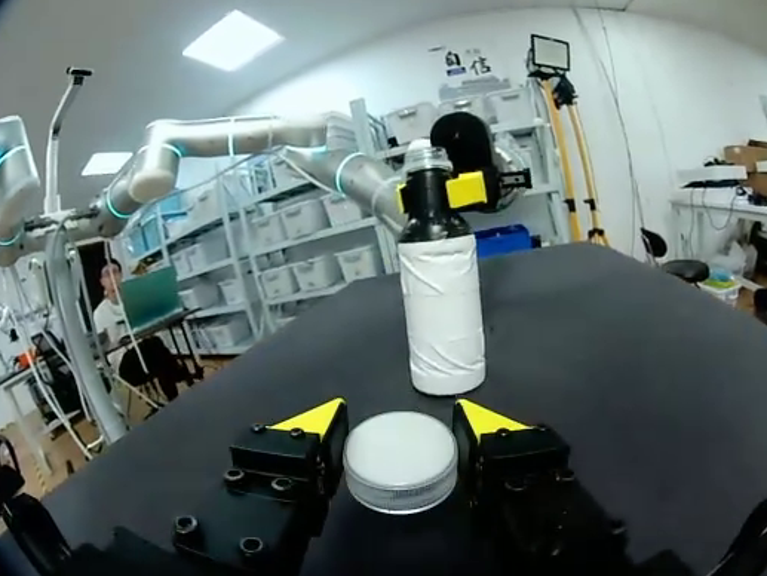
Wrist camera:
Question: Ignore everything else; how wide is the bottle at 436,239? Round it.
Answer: About 6 cm, judging by the image.

